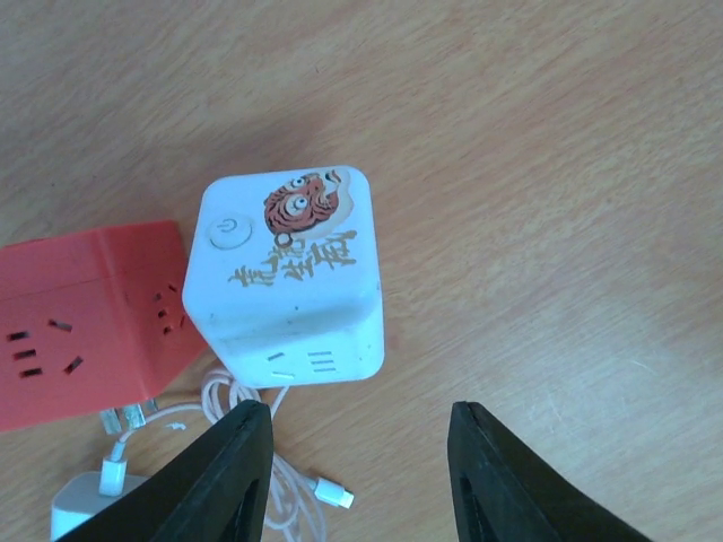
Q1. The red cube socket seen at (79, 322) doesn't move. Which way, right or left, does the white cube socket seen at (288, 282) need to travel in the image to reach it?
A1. Left.

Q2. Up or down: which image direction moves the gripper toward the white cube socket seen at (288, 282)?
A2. Up.

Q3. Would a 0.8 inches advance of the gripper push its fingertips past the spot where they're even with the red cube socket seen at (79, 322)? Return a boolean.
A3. False

